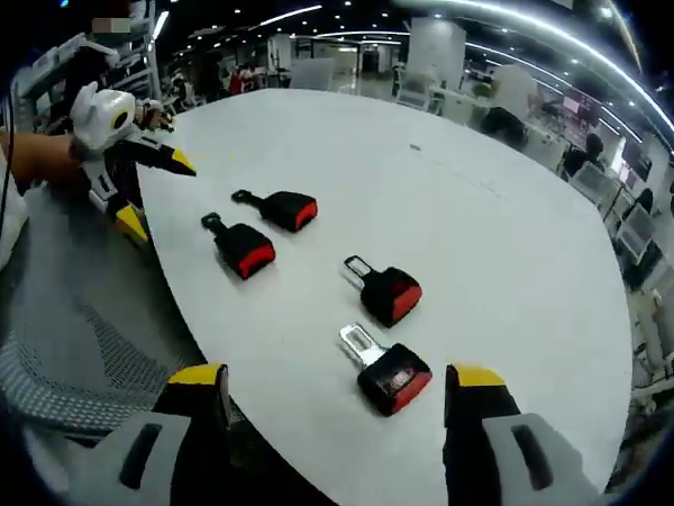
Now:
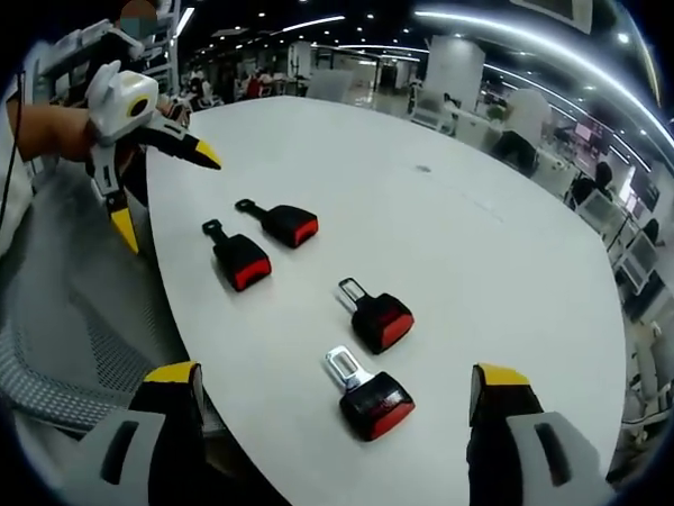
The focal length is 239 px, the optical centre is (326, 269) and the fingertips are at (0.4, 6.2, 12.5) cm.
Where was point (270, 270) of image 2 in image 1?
[274, 255]
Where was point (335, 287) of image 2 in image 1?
[340, 265]
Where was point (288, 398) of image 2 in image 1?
[302, 377]
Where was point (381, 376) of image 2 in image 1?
[396, 348]
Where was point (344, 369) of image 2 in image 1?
[358, 345]
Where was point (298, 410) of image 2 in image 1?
[314, 392]
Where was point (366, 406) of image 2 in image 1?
[384, 380]
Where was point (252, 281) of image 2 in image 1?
[256, 268]
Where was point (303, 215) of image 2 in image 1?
[302, 199]
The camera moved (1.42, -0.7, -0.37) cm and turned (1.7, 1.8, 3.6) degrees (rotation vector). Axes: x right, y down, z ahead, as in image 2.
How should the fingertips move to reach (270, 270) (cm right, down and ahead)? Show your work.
Match in image 1: (274, 255)
Lens distortion: small
Without the rotation = (274, 255) rotated by (-1.7, -1.8, -3.6) degrees = (266, 266)
Disparity in x = 266 - 270 = -4 px, too small to triangulate
Depth by eye ≈ 28.2 cm
Right of the camera ≈ -6.8 cm
Down from the camera ≈ 0.1 cm
From the fingertips = (right, down, depth) - fingertips = (-6.8, 0.1, 28.2) - (0.4, 6.2, 12.5) = (-7.2, -6.1, 15.7) cm
Would the fingertips close on that exact spot? no
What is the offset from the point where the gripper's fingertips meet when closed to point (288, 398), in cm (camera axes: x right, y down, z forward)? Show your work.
Match in image 1: (302, 377)
Lens distortion: too large to triangulate
Depth by eye ≈ 18.7 cm
Right of the camera ≈ -3.4 cm
Down from the camera ≈ 11.4 cm
From the fingertips = (right, down, depth) - fingertips = (-3.4, 11.4, 18.7) - (0.4, 6.2, 12.5) = (-3.8, 5.2, 6.2) cm
Would the fingertips close on that exact spot? no
